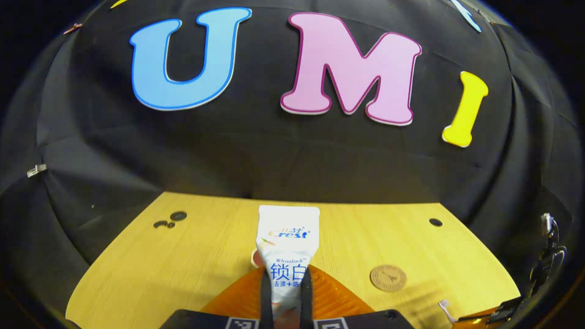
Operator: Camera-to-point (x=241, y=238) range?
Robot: 431 mm
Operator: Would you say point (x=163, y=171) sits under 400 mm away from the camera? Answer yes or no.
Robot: no
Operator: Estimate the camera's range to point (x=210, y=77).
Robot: 380 mm
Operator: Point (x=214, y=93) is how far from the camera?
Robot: 403 mm
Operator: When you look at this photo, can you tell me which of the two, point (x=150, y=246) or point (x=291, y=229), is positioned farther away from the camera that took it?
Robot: point (x=150, y=246)
